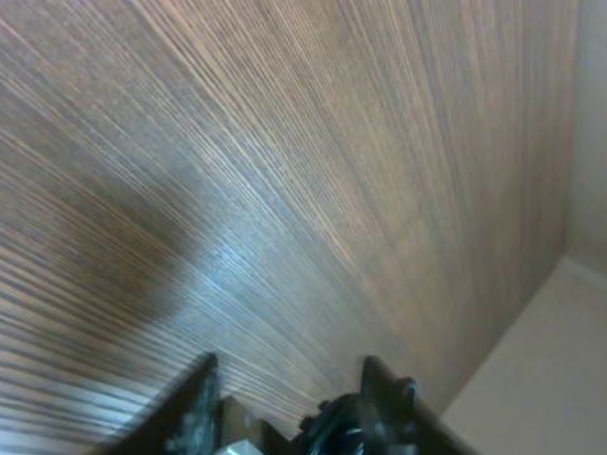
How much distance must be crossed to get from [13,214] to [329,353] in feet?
1.052

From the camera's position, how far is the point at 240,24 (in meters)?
0.220

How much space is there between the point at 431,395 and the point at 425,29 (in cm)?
60.3

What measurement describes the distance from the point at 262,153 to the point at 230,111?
0.121 feet

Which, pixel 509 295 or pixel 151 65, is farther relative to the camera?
pixel 509 295

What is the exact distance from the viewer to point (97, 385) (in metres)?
0.260

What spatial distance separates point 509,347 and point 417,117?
0.667 m

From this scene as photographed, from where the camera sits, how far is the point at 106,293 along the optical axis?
0.776 feet

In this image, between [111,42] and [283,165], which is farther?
[283,165]

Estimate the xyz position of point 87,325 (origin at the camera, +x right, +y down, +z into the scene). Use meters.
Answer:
(-0.127, 0.057, 0.238)

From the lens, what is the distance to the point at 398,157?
359mm

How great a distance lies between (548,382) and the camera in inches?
30.45

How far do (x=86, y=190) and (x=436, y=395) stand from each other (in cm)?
70.2

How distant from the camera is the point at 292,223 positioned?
311mm

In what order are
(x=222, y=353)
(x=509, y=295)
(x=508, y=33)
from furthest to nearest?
(x=509, y=295) → (x=508, y=33) → (x=222, y=353)

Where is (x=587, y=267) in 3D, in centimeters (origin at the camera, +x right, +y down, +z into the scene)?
(56.3, 7.8, 82.6)

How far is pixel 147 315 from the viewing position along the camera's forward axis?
0.262m

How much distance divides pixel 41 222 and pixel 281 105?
14.9 centimetres

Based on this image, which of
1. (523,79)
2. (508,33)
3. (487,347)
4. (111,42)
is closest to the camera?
(111,42)

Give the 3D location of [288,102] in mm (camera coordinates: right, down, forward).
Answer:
(-9, -79, 262)

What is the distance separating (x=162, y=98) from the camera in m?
0.210

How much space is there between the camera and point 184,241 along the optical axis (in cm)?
25.6

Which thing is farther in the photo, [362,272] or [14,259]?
[362,272]
